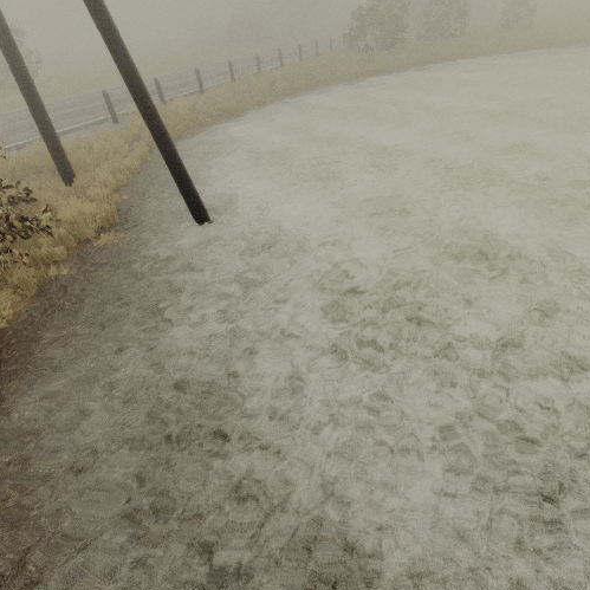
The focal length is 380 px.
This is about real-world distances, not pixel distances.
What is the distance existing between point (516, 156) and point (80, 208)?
932cm

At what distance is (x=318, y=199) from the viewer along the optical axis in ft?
25.7

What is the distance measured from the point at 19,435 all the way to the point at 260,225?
4700 mm

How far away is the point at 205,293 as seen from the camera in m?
5.38

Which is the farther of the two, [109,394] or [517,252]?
[517,252]

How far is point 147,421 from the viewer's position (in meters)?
3.66

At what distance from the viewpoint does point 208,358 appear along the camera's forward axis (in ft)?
14.1

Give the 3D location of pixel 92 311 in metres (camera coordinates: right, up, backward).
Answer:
(-2.70, -0.24, -5.26)

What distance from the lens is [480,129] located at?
36.0ft

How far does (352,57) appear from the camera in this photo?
22075mm

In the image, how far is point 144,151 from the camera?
1107cm

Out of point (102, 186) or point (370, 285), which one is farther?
point (102, 186)

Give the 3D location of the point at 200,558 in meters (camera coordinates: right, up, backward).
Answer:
(-0.67, -1.88, -2.62)

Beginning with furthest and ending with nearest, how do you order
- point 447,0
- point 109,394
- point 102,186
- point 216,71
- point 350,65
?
point 447,0, point 216,71, point 350,65, point 102,186, point 109,394

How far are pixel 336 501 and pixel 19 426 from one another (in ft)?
10.3

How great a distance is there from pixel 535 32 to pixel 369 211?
1102 inches

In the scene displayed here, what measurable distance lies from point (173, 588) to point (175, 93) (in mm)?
19830

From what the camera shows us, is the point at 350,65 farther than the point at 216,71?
No

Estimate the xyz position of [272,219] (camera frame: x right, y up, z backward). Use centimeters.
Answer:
(-40, 139, -723)

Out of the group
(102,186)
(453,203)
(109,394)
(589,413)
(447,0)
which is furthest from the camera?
(447,0)

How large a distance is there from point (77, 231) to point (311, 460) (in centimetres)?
606

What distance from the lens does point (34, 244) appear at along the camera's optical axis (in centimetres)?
694
